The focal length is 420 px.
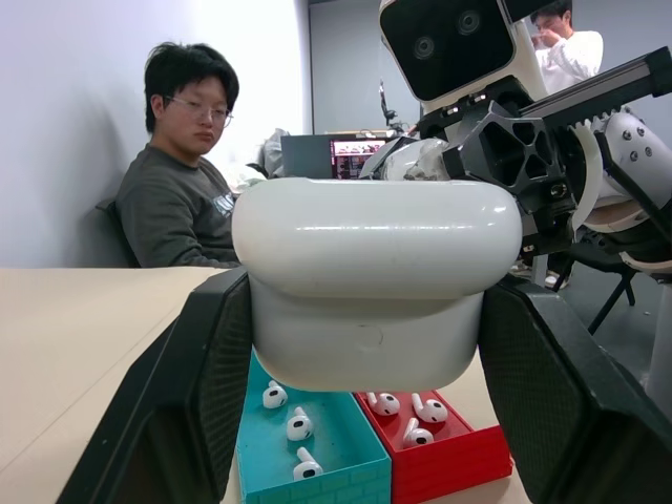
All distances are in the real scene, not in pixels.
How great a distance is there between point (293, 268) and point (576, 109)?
0.390 ft

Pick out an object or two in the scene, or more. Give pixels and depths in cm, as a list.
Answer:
- white case [372, 277]: 7.7 cm

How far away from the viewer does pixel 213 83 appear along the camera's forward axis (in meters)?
0.929

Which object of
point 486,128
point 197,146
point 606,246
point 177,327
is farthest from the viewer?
point 197,146

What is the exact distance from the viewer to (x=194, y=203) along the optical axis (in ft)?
3.084

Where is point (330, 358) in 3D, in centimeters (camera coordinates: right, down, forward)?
(-0.1, 2.3, 9.0)

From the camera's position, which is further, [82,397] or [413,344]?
[82,397]

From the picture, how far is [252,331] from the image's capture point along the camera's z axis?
9.3 centimetres

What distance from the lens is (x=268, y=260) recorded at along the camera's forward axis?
7.7cm

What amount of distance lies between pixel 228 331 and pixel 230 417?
1.6cm

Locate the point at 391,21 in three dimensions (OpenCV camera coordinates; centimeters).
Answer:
(2.0, -8.7, 15.5)

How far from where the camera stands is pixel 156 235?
87.0 cm

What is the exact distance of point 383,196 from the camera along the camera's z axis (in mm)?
80

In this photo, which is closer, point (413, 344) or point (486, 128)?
point (413, 344)

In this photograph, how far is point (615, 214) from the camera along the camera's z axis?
0.255 meters

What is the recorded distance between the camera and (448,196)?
0.080 meters

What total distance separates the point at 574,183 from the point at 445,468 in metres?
0.185
